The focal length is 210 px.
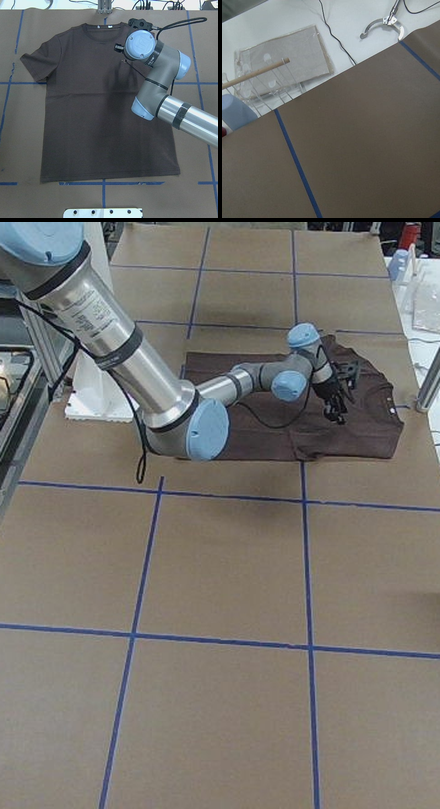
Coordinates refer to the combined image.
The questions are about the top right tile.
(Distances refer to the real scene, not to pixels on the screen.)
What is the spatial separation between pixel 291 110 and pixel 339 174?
21.3 cm

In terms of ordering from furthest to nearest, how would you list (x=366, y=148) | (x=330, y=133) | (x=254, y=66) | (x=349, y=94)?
(x=254, y=66)
(x=349, y=94)
(x=330, y=133)
(x=366, y=148)

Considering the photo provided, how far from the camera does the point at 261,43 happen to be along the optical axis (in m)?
0.878

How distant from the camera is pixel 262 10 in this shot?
100.1 cm

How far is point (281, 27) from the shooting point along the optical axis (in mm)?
911

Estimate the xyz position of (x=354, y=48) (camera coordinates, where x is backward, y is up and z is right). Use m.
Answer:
(-0.769, 0.220, 0.087)

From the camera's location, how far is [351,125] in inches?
20.01

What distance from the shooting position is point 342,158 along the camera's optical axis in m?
0.472

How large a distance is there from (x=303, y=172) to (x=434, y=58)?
0.442 meters

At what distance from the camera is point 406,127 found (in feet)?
1.561

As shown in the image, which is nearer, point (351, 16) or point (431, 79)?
point (431, 79)

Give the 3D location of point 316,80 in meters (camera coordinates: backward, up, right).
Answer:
(-0.730, 0.099, -0.049)

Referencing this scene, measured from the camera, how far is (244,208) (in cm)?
46.5

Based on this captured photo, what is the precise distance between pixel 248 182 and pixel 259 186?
0.106 ft

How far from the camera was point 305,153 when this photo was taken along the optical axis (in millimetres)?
497

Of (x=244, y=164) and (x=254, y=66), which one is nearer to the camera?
(x=244, y=164)

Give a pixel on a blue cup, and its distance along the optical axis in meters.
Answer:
[235,111], 0.561 meters

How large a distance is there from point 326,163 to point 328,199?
74 millimetres
